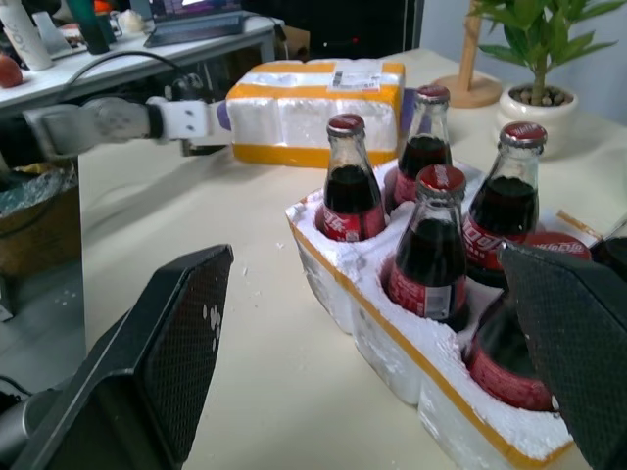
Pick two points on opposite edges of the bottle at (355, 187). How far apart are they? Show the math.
True span ≈ 9.9 cm
Opposite edges: (353, 241), (358, 115)
Apparent span = sqrt((358 - 353)^2 + (241 - 115)^2) = 126 px
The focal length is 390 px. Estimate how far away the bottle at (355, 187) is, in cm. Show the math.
Depth = focal length * true span / apparent span = 390 * 9.9 / 126 = 30.6 cm
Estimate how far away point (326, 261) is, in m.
0.298
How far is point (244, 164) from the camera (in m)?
0.616
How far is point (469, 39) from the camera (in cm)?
63.2
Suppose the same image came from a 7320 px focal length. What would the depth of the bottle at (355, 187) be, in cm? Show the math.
Depth = focal length * true span / apparent span = 7320 * 9.9 / 126 = 575.1 cm
